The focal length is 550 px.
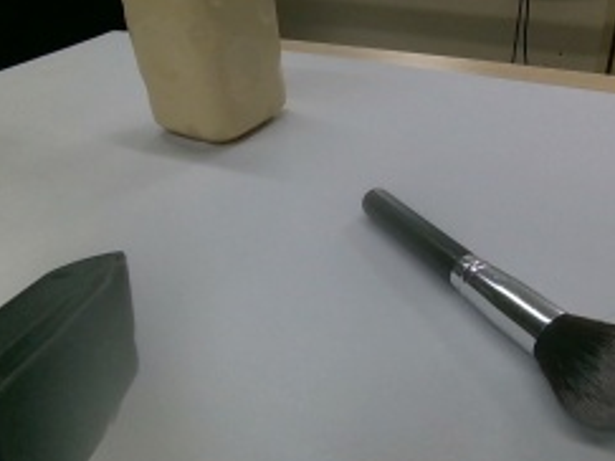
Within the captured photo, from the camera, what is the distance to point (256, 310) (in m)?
0.246

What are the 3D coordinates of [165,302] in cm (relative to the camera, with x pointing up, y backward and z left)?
(-3.3, -25.8, 6.4)

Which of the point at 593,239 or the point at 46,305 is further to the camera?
the point at 593,239

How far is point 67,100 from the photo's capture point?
0.508m

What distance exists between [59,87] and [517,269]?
1.532 ft

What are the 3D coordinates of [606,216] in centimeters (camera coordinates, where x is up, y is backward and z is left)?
(0.7, -27.3, -15.4)

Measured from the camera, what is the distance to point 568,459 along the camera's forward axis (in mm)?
169

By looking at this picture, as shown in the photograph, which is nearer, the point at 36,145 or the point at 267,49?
the point at 267,49

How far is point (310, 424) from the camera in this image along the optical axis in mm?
193

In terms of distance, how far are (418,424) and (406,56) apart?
471 mm

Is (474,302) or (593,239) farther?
(593,239)

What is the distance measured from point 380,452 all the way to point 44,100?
46.6 cm

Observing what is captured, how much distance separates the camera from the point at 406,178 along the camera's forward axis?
0.326 m

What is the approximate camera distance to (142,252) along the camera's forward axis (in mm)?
293

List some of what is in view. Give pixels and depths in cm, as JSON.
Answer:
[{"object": "beige cup", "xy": [201, 46], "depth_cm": 34.7}, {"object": "powder brush", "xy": [499, 300], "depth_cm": 21.2}]

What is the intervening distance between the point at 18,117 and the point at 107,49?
0.641 ft

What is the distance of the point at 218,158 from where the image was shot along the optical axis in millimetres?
376

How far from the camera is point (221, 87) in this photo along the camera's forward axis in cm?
36.5
